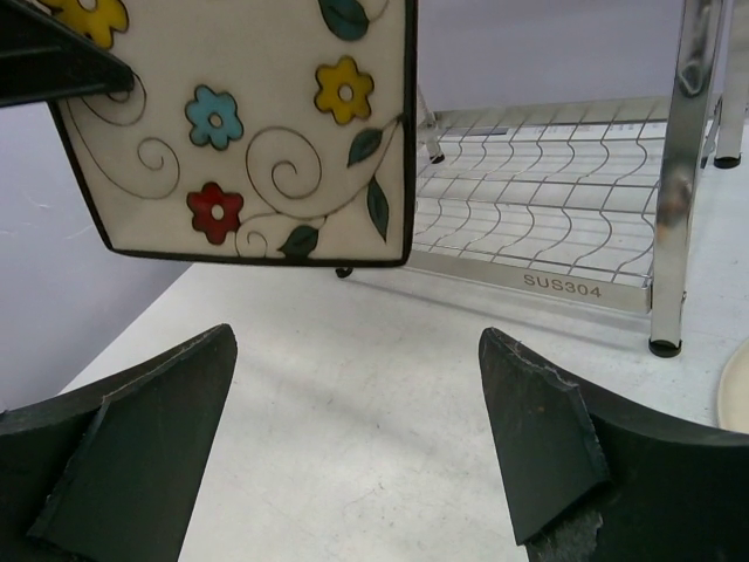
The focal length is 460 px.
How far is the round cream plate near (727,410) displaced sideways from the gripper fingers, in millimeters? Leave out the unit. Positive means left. -253
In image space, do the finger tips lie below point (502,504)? no
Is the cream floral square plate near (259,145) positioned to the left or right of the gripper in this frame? left
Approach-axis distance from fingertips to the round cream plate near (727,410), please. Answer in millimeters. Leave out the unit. 54
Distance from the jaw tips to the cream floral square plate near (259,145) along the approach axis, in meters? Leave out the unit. 0.147
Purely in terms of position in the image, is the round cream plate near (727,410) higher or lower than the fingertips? lower
